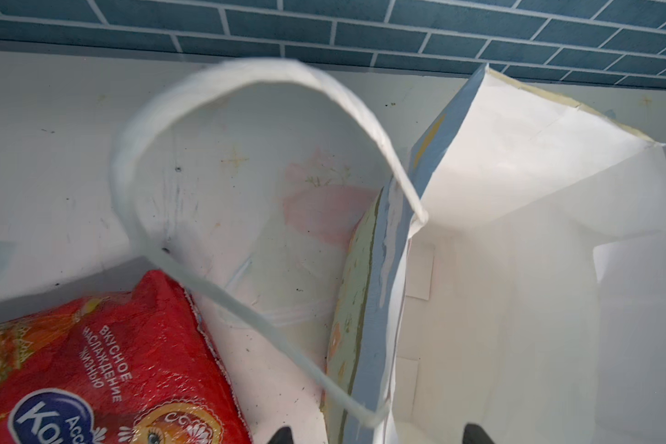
the red bag located at 97,416 left-right relation to gripper: left
the red bag located at 97,416 along-axis offset from fingertips: 105 millimetres
